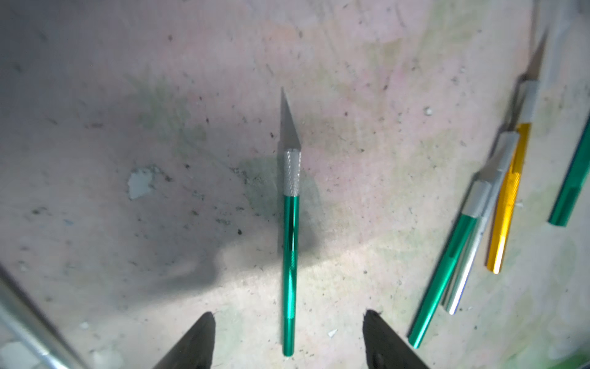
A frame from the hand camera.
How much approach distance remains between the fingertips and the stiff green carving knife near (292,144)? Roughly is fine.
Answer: 0.03 m.
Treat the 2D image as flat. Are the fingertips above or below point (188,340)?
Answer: Above.
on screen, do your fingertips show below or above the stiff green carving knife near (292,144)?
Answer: Below.
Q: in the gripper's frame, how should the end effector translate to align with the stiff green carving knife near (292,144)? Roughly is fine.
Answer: Right: 0.00 m; up: 0.06 m.
